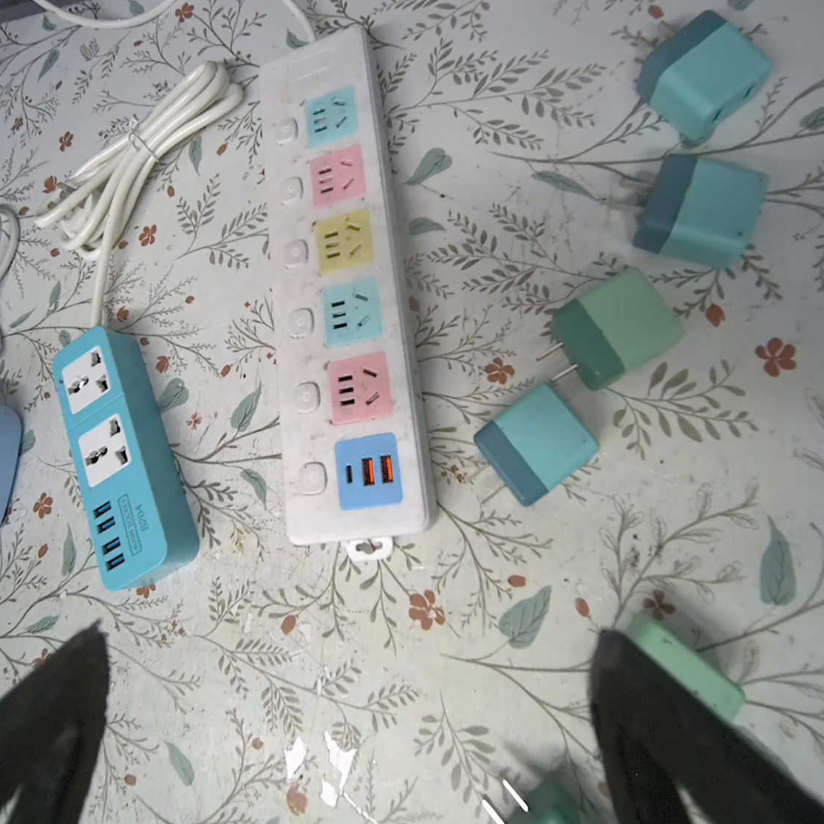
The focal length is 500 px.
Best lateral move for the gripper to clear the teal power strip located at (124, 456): right.
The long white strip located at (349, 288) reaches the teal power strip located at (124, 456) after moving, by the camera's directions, 14 centimetres to the left, 9 centimetres down and 3 centimetres forward.
